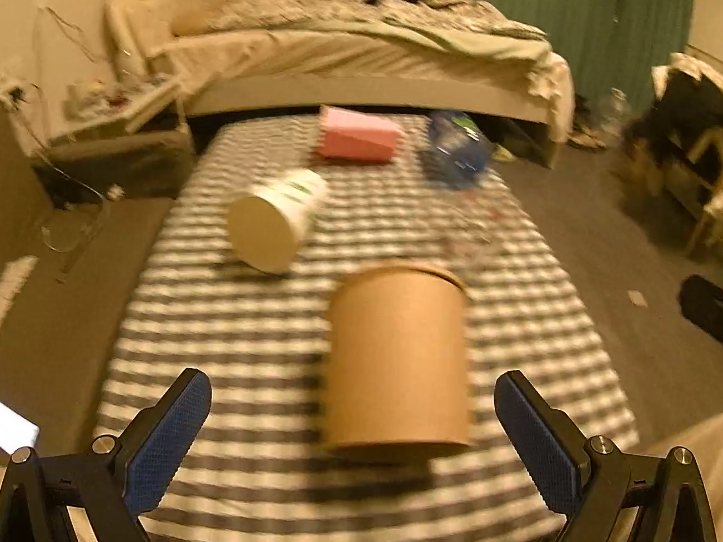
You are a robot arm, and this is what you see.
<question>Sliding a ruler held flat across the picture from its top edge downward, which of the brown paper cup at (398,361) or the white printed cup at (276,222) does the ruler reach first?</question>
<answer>The white printed cup</answer>
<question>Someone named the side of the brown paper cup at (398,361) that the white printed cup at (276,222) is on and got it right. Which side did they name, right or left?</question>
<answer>Left</answer>
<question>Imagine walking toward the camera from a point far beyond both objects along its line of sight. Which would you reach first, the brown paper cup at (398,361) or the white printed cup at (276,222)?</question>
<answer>The white printed cup</answer>
